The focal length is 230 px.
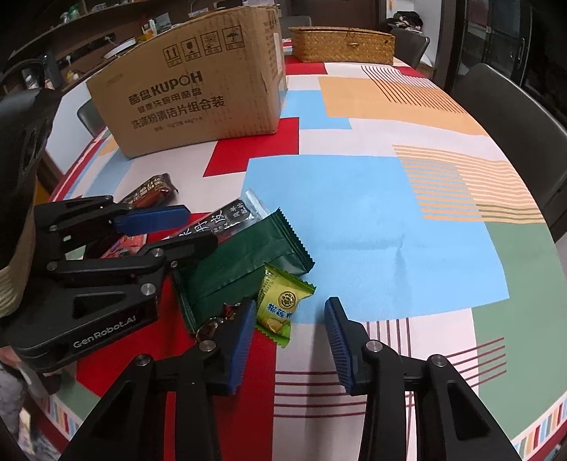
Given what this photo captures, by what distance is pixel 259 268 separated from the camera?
137 mm

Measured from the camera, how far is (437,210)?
6.26 inches

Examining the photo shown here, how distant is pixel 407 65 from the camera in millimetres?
431

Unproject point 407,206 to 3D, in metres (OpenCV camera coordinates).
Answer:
(0.101, -0.021, 0.164)

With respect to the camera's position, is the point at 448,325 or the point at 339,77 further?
the point at 339,77

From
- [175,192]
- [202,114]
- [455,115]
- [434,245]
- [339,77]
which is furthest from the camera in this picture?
[339,77]

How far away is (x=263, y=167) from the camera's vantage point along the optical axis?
20.9 cm

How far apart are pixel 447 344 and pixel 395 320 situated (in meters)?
0.043

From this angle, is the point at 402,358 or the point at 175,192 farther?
the point at 175,192

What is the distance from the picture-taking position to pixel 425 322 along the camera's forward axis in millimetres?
113

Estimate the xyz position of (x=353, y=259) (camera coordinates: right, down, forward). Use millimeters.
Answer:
(47, 19, 145)

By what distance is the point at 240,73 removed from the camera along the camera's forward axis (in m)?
0.174

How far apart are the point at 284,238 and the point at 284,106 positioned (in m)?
0.227

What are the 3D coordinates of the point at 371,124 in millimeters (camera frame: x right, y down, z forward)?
(105, -130, 238)

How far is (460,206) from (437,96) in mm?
306

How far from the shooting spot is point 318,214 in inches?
6.66

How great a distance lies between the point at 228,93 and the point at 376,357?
0.789ft

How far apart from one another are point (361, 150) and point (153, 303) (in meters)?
0.217

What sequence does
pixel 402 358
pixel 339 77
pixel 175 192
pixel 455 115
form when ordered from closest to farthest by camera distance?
pixel 402 358
pixel 175 192
pixel 455 115
pixel 339 77

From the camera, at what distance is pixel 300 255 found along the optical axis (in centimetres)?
13.9

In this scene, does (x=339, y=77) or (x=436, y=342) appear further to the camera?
(x=339, y=77)

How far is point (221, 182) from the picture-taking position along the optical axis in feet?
0.671

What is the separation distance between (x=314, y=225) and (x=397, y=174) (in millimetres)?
99
